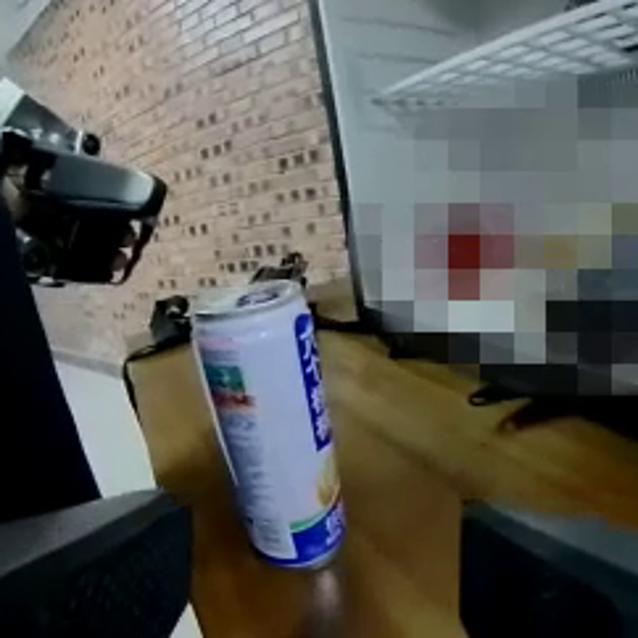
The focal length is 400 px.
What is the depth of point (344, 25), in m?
0.368
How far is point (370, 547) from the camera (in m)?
0.202
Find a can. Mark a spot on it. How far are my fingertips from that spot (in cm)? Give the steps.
Where the fingertips would meet: at (305, 494), depth: about 10.7 cm
Can: at (272, 420), depth: about 17.0 cm
Forward = object depth - fingertip depth = 17.0 - 10.7 = 6.3 cm
Right of the fingertips: about -1.8 cm
Down from the fingertips: about -0.3 cm
Straight-line distance = sqrt(forward^2 + right^2 + down^2) = sqrt(6.3^2 + (-1.8)^2 + (-0.3)^2) = 6.6 cm
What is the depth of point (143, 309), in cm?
216.4
